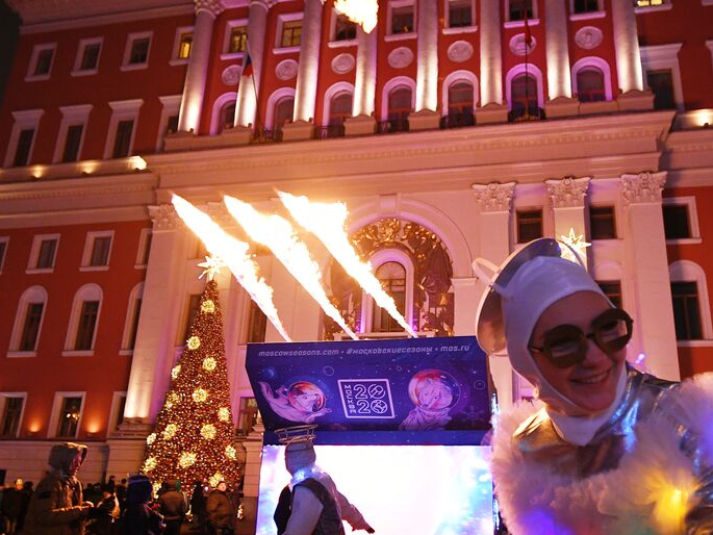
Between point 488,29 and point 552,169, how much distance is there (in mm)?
6891

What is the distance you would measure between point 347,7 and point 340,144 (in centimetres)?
721

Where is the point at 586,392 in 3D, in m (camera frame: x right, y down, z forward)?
(0.64, 0.35, 1.57)

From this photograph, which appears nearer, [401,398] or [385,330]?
[401,398]

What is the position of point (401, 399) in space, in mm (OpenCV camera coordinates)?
(925, 2703, 11632)

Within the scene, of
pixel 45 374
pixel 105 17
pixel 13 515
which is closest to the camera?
pixel 13 515

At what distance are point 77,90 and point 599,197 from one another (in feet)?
79.0

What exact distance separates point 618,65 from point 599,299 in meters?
23.3

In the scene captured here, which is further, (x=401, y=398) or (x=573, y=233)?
(x=573, y=233)

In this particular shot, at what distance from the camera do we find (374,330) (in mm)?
19834

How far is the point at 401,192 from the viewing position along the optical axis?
21564mm

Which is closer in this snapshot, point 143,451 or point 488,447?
point 488,447

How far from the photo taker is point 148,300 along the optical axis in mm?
22726

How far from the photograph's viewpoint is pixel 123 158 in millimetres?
27300

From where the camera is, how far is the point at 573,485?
1.54m

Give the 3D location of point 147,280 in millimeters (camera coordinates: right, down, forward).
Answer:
(-7760, 656, 22988)

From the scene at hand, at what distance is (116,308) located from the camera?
24228mm

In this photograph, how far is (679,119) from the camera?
21.4 m

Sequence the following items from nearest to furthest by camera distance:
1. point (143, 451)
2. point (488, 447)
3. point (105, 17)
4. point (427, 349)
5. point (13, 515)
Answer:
point (488, 447) < point (427, 349) < point (13, 515) < point (143, 451) < point (105, 17)

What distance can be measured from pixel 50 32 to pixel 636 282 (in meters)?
29.7

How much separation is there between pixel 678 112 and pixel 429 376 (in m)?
16.4

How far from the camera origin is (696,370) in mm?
17565

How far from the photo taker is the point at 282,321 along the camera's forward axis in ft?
67.5
